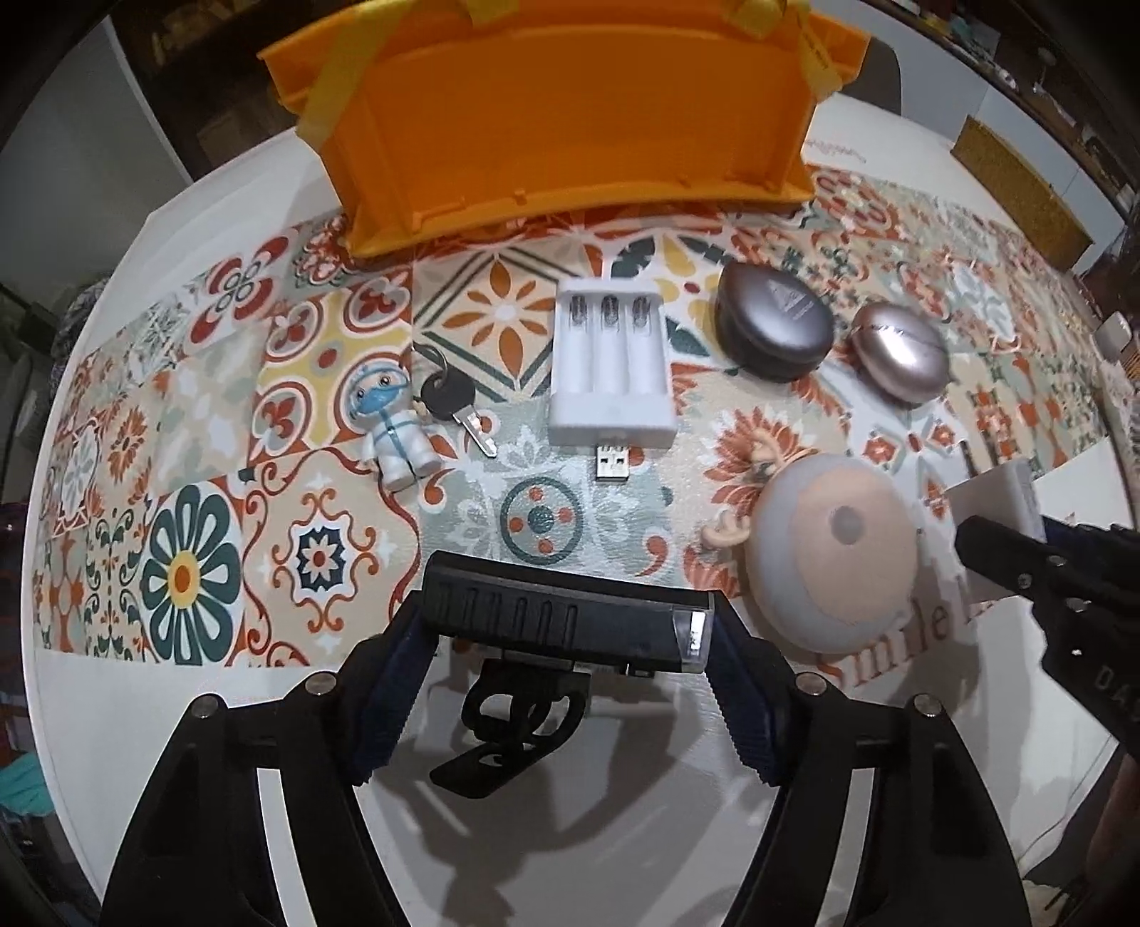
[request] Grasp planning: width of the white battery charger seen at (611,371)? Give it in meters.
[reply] 0.047 meters
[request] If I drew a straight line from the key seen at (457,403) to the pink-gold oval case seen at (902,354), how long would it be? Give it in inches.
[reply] 8.0 inches
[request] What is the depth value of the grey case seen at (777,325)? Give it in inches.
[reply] 6.1 inches
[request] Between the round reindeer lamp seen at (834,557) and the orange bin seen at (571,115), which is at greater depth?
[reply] The orange bin
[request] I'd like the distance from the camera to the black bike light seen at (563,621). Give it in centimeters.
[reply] 9.5 centimeters
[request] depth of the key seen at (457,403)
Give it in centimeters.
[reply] 17.1 centimeters
